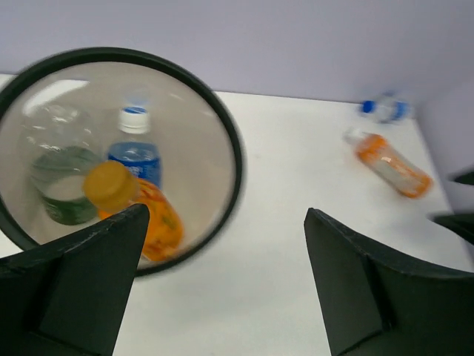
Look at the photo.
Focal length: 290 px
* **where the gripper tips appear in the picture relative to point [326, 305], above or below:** above
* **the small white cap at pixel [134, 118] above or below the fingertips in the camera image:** above
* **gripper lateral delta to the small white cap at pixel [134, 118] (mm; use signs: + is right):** -103
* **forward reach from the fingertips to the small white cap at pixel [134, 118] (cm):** 16.1
